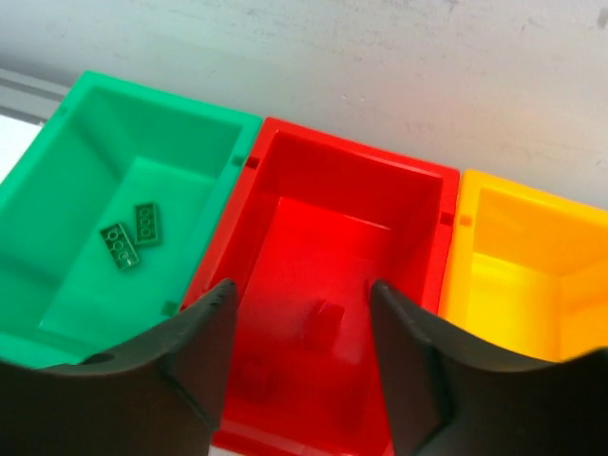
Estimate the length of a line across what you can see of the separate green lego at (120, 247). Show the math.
Physical size ≈ 3.2 cm
Endpoints: (109, 226), (130, 266)
Apparent size = √((130 - 109)² + (266 - 226)²) = 45 px
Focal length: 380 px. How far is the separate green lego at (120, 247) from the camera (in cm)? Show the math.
Distance = focal length · physical size / apparent size = 380 · 3.2 / 45 = 27.0 cm
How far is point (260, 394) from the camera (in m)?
0.228
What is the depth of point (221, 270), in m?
0.191
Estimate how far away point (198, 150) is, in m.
0.261
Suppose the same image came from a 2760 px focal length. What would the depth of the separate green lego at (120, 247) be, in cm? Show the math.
Distance = focal length · physical size / apparent size = 2760 · 3.2 / 45 = 196.3 cm
